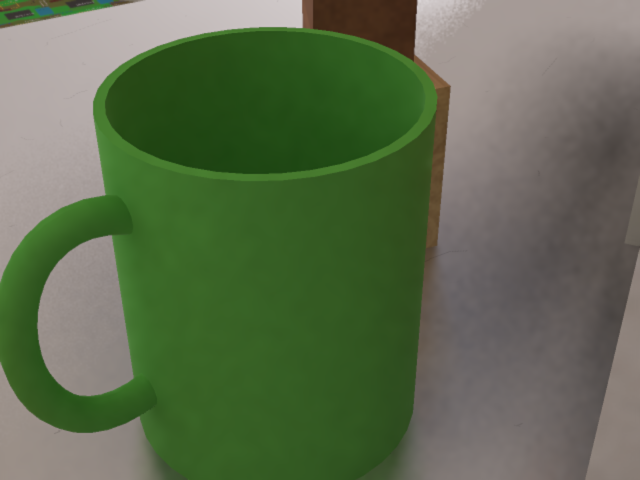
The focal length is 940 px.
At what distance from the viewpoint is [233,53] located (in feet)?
0.914

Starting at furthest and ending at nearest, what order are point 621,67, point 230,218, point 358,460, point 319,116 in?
point 621,67
point 319,116
point 358,460
point 230,218

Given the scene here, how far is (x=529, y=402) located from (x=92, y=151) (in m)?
0.234

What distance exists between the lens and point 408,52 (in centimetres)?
32.1

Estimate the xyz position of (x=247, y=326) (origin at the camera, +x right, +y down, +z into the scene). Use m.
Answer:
(-0.018, 0.021, 0.231)

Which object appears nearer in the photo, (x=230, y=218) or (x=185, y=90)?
(x=230, y=218)

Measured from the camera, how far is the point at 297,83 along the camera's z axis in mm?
285

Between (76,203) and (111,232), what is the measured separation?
11 millimetres

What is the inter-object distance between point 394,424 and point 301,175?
0.324 feet

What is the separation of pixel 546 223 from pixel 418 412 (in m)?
0.122

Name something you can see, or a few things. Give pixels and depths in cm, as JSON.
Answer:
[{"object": "mug", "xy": [250, 263], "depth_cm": 22.0}]

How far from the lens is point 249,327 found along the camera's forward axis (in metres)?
0.231

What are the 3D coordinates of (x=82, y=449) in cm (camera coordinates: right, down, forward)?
(-7.1, 6.3, 28.2)

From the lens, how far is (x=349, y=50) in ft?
0.895

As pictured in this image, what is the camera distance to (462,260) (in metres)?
0.361

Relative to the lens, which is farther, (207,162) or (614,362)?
(207,162)

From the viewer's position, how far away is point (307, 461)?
0.260 metres

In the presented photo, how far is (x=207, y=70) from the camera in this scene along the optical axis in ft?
0.913
